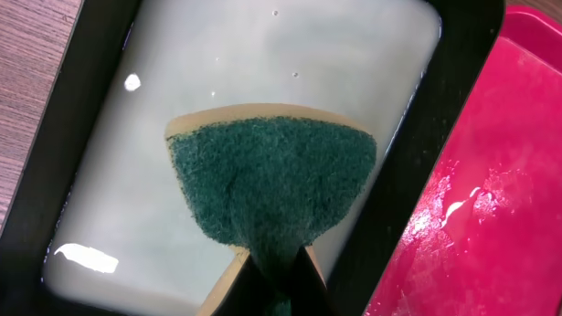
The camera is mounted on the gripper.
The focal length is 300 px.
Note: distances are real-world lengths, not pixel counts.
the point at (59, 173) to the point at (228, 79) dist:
0.104 metres
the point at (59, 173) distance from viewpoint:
0.154 metres
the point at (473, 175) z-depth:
0.216 metres
